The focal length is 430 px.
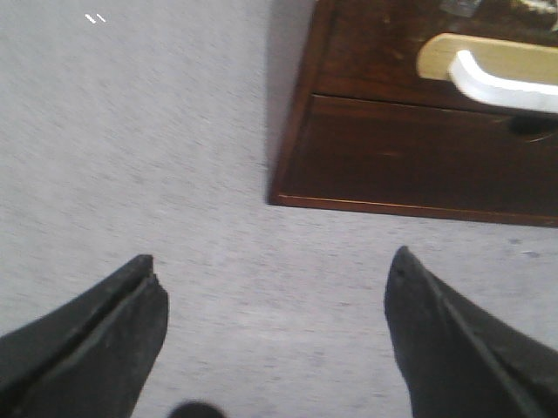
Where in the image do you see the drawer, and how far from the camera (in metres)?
[488, 65], 0.250 metres

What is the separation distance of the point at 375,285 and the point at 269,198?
0.349 ft

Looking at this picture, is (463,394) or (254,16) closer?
(463,394)

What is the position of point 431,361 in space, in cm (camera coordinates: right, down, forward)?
(3.3, 3.7, 9.3)

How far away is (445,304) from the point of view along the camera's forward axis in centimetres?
8.8

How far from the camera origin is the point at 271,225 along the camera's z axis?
34.0 centimetres

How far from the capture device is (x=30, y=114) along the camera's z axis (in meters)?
0.38

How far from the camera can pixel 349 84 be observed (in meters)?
0.27

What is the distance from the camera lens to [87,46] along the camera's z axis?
1.489 ft

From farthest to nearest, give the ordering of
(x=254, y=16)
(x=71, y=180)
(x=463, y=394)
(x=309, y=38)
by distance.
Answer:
(x=254, y=16)
(x=71, y=180)
(x=309, y=38)
(x=463, y=394)

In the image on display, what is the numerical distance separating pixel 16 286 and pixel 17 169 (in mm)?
104

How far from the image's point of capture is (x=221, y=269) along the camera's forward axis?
30.8cm

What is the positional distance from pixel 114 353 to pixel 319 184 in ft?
0.86

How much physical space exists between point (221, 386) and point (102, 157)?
0.683 feet

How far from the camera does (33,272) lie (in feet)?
0.93

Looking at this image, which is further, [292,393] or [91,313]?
[292,393]

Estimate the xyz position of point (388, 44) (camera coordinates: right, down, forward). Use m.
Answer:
(0.062, -0.083, 0.247)

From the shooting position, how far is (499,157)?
31.9 centimetres
